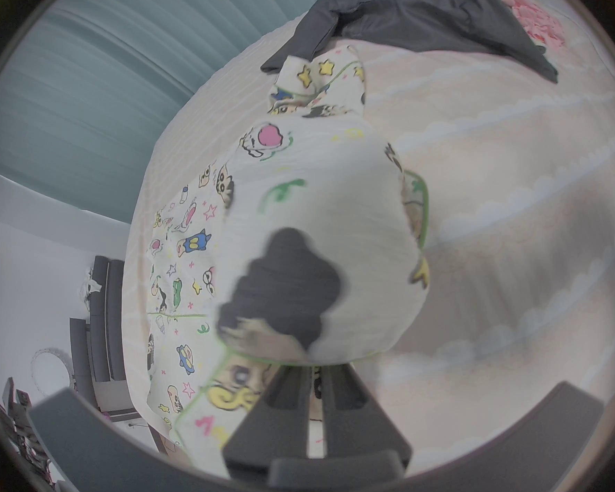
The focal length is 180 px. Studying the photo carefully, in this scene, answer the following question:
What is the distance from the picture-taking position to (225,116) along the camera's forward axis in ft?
1.02

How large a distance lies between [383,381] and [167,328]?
309 millimetres

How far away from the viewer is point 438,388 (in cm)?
7.3

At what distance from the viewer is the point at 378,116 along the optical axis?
13.9cm

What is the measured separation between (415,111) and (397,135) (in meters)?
0.04

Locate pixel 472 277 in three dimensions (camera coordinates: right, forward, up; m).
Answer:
(0.100, 0.083, -0.019)

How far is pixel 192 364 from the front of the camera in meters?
0.17

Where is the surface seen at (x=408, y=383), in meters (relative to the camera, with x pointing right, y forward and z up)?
(0.061, 0.083, -0.084)

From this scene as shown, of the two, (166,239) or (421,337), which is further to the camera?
(166,239)

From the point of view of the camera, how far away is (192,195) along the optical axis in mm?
257

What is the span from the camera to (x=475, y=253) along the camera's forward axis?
0.09 metres

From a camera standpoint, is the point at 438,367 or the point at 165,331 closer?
the point at 438,367

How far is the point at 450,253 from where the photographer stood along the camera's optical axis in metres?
0.09

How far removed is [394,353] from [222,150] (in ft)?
1.13

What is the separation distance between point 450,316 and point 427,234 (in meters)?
0.05

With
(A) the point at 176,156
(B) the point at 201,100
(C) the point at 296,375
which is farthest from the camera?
(B) the point at 201,100

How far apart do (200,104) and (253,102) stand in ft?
1.55

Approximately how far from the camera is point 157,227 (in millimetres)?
321

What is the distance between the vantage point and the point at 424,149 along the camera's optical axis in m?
0.11

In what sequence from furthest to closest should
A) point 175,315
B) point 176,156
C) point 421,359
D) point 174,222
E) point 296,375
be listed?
point 176,156 > point 174,222 > point 175,315 > point 421,359 > point 296,375

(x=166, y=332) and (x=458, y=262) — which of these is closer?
(x=458, y=262)

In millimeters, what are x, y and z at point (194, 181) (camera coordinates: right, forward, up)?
(-195, 268, 111)

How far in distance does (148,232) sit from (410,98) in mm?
581
